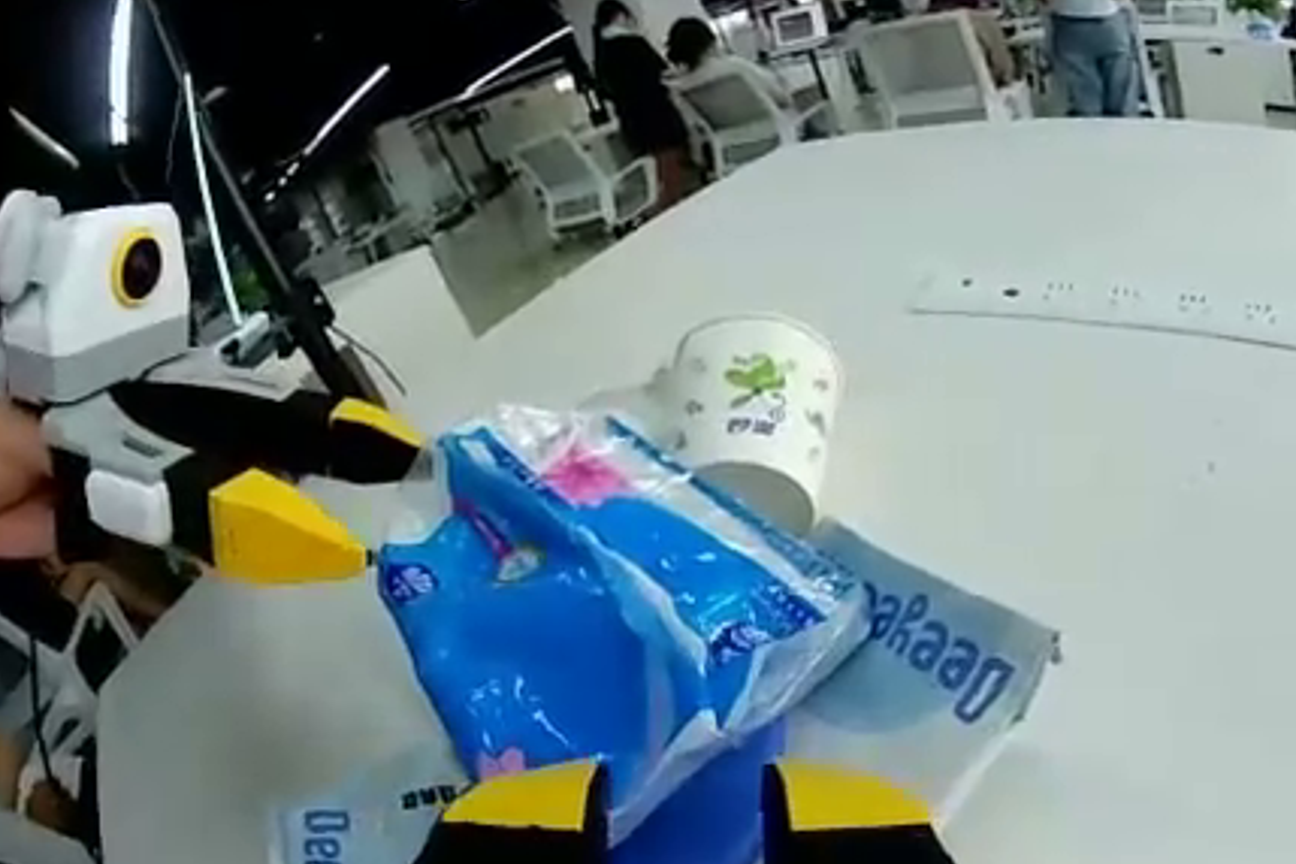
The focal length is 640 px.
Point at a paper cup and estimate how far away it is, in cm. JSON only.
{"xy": [753, 385], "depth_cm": 22.9}
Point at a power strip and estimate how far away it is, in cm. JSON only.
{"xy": [1049, 300], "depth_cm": 30.4}
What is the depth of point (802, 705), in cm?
15.3
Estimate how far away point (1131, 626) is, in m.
0.152
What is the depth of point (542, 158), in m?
2.903
